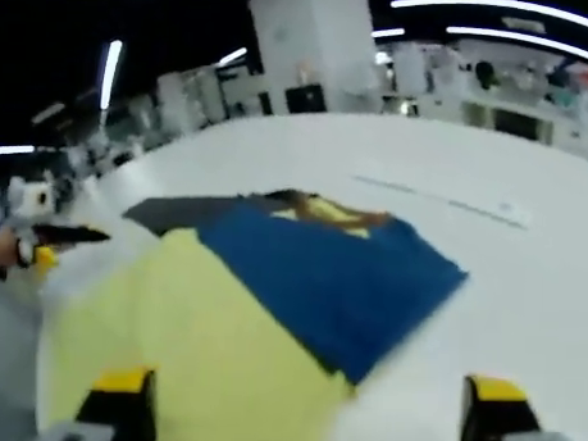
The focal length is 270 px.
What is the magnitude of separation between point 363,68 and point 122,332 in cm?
279.6

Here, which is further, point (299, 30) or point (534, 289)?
point (299, 30)

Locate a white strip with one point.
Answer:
(446, 204)

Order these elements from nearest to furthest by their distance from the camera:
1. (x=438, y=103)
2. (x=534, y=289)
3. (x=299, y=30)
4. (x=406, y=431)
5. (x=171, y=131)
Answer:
1. (x=406, y=431)
2. (x=534, y=289)
3. (x=438, y=103)
4. (x=299, y=30)
5. (x=171, y=131)

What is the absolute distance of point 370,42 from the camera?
2.71 m

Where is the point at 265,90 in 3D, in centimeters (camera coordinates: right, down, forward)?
(-37.9, -172.3, 323.9)

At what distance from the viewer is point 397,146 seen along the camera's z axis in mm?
585

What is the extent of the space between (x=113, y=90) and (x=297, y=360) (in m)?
6.09

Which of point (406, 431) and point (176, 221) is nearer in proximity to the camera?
point (406, 431)

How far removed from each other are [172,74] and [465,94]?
556.0cm

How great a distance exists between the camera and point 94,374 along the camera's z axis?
0.17 m

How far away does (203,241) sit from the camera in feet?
1.12

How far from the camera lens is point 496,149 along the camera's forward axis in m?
0.52

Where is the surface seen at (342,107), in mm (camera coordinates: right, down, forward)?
(511, -1242, 2704)

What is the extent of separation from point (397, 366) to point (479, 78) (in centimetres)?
542.8

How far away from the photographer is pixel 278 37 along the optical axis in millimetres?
2625

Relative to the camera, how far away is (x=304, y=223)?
32.8 cm

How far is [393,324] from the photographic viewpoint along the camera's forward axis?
0.18 m
